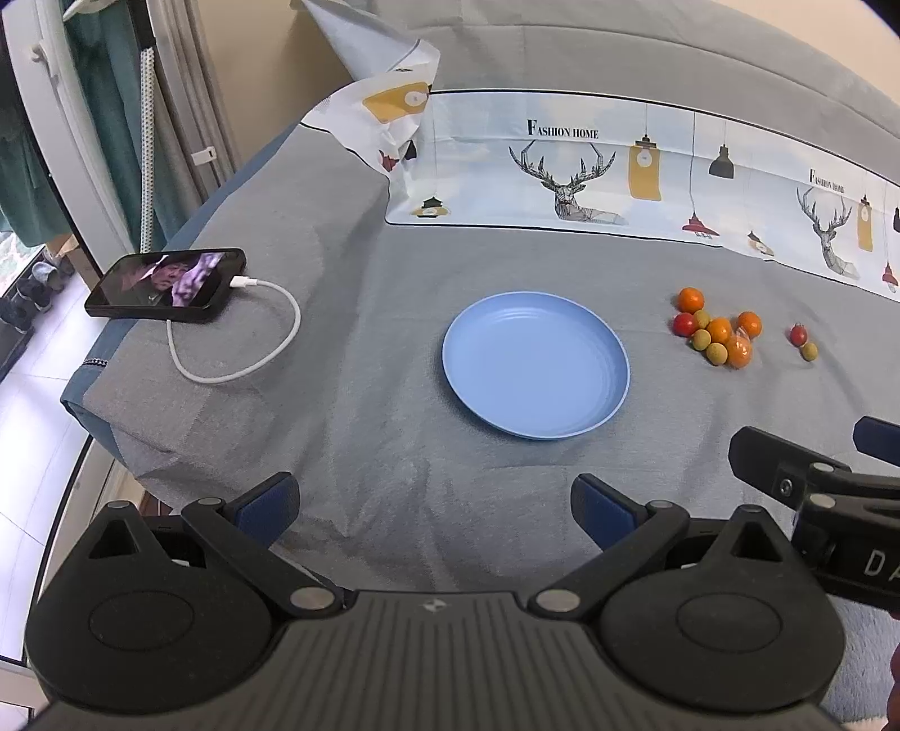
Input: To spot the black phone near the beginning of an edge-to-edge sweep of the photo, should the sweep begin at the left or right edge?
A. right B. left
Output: B
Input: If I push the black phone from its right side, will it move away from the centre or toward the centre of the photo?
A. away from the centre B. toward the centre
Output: A
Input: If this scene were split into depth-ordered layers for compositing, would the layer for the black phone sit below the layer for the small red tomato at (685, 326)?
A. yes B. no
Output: B
